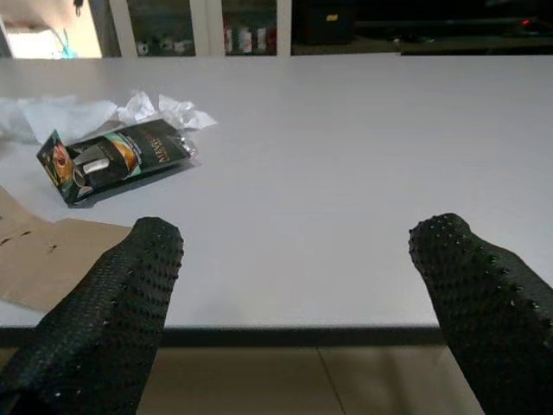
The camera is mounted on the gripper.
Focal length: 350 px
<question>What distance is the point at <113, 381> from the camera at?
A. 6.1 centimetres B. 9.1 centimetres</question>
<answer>A.</answer>
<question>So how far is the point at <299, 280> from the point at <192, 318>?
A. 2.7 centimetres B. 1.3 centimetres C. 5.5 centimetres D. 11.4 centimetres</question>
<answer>C.</answer>
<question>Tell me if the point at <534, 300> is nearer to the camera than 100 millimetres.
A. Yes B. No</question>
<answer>A.</answer>
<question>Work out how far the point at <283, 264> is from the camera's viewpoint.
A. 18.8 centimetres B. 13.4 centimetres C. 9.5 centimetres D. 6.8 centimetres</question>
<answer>A.</answer>
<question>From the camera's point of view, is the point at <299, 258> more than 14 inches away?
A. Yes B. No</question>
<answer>B.</answer>
